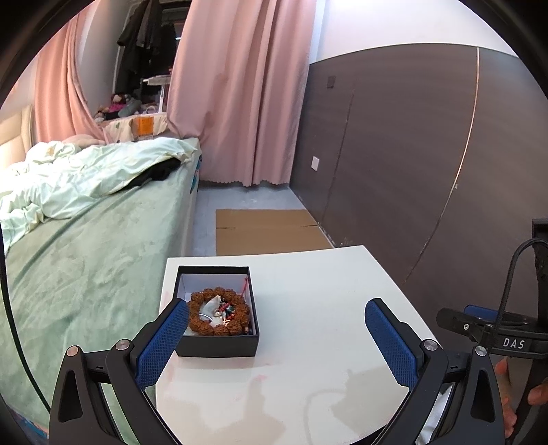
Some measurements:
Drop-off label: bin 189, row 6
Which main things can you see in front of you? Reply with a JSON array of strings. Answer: ["white table", "black open box", "brown bumpy ring", "bed", "pale green bedding", "pink curtains", "dark brown panels", "flat brown sheet on the floor", "person's hand"]
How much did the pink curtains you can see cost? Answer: I can't tell from the photo.
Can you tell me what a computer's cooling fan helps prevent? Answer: Overheating
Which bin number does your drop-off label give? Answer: Bin 189
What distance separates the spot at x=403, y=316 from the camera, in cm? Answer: I'd say 30.8 cm.
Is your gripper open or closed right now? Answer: My gripper is open.
